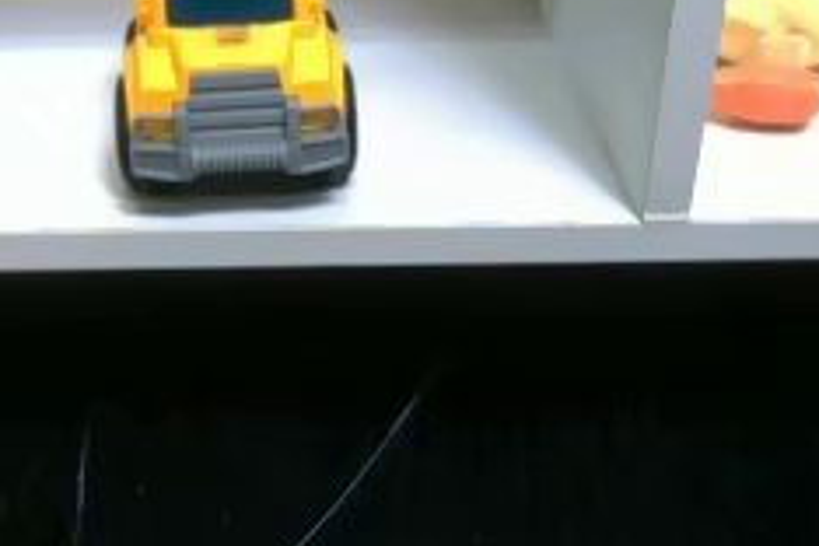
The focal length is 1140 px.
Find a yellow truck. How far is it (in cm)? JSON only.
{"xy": [239, 110], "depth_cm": 28.2}
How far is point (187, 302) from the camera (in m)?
0.446
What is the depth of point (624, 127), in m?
0.309
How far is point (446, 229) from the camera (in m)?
0.293
